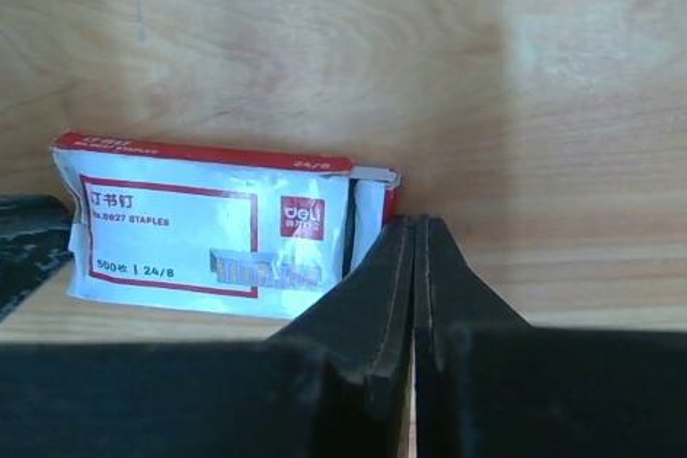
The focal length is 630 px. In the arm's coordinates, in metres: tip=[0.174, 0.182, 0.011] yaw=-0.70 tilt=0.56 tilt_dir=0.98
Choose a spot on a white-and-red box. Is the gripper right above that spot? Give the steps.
White-and-red box: pixel (217, 230)
Spot straight below the gripper: (391, 231)
Gap right in the image ≈ -0.039 m
Gap up in the image ≈ 0.005 m
Image right, in the arm's axes = (cos(yaw), sin(yaw)) = (cos(-0.70), sin(-0.70)) = (0.765, -0.644)
Image up, in the arm's axes = (-sin(yaw), cos(yaw)) = (0.644, 0.765)
Move = gap right × image right + gap up × image up = -0.039 × (0.765, -0.644) + 0.005 × (0.644, 0.765) = (-0.027, 0.029) m
New position = tip + move = (0.174, 0.182) + (-0.027, 0.029) = (0.147, 0.211) m
Length of the move = √((-0.027)² + 0.029²) = 0.040 m
Lined up (within 0.02 m)? 0.040 ≥ 0.02, so no
